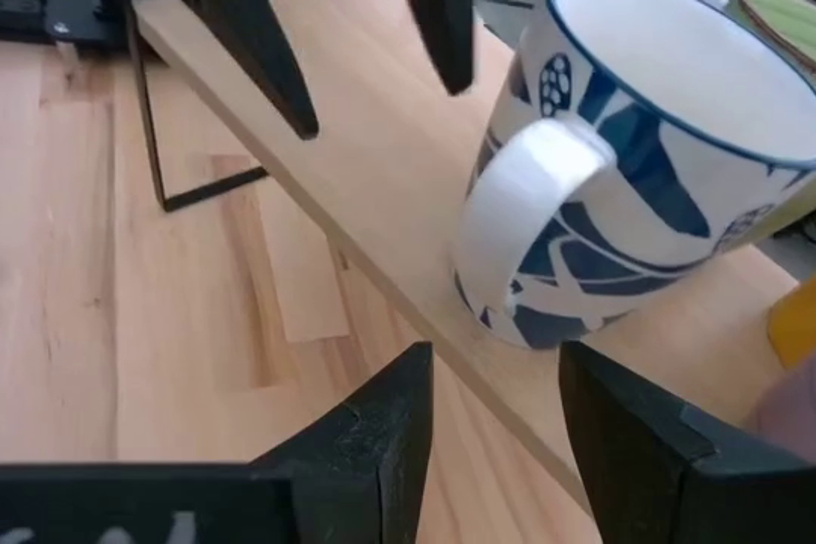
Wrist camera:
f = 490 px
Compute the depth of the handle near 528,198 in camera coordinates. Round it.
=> 4 inches
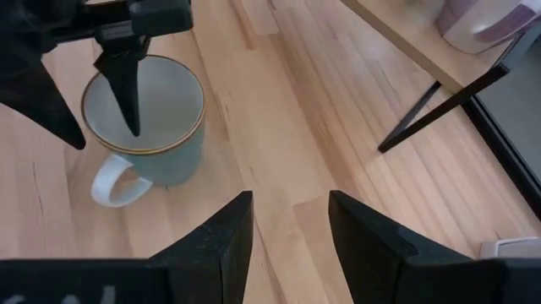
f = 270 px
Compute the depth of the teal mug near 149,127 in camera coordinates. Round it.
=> 9 inches
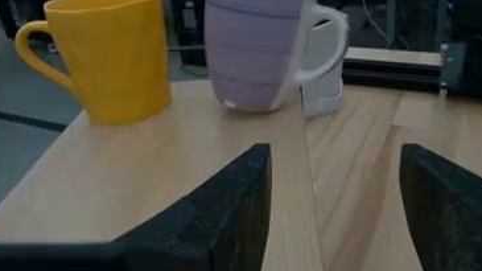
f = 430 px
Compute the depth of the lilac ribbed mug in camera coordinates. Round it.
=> 12 inches
